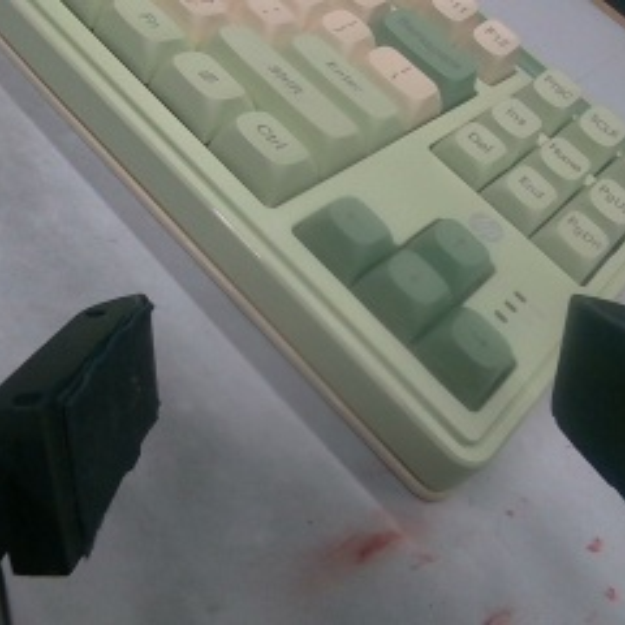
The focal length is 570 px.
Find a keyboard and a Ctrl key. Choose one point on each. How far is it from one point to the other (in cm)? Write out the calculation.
Keyboard: pixel (391, 175), depth ≈ 15.1 cm
Ctrl key: pixel (256, 147), depth ≈ 13.3 cm
Gap across the image ≈ 3.4 cm
Depth gap = 15.1 − 13.3 = 1.8 cm
Straight-line distance = √(gap across the image² + depth gap²) = √(3.4² + 1.8²) = 3.8 cm
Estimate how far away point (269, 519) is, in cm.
11.6
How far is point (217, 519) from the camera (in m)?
0.112
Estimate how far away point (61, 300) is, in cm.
12.5
